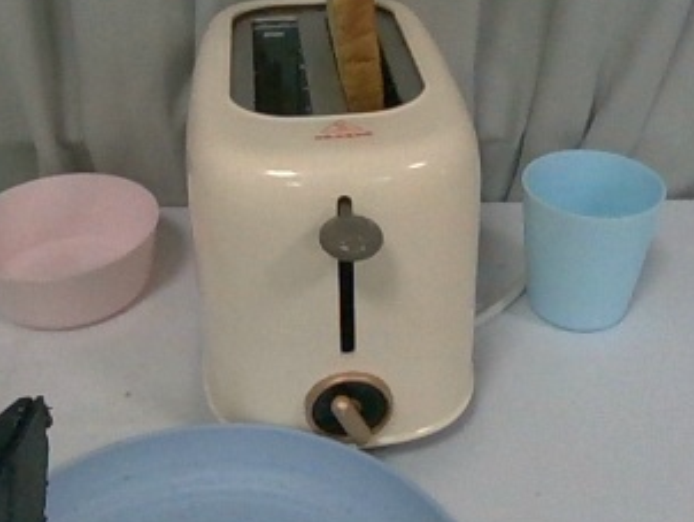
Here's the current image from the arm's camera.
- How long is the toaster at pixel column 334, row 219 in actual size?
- About 183 mm.
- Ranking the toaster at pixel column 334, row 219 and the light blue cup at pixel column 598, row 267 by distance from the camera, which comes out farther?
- The light blue cup.
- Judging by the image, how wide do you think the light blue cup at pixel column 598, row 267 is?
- About 66 mm.
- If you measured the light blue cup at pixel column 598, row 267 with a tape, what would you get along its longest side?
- About 103 mm.
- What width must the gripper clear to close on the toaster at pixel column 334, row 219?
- About 120 mm.
